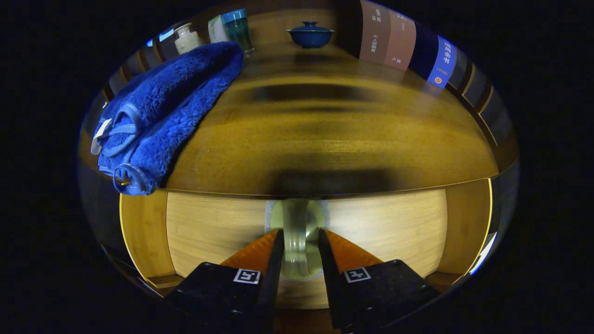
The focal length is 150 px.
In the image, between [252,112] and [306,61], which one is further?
[306,61]

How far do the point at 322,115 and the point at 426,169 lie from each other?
77 millimetres

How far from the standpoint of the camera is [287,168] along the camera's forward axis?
0.251ft

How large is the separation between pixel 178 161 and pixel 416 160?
15.9 centimetres

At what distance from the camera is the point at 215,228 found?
0.077 m

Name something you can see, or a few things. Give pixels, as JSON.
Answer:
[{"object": "blue cup", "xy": [239, 28]}, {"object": "white bottle", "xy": [186, 39]}, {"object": "blue towel", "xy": [162, 111]}, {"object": "blue bowl", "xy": [310, 35]}]

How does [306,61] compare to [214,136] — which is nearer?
[214,136]

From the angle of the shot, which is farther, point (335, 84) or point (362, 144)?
point (335, 84)

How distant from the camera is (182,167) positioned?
0.081m

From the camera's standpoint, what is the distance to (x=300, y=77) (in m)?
0.107

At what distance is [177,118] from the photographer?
0.071 metres

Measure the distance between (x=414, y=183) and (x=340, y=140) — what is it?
53 millimetres

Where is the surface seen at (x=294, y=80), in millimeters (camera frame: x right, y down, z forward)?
(-5, -91, 106)

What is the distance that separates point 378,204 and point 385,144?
0.041 metres

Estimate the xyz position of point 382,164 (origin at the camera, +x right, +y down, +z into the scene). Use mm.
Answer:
(44, -5, 74)

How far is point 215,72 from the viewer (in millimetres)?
91

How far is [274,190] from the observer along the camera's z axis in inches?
2.87

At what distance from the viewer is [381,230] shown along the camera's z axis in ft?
0.242
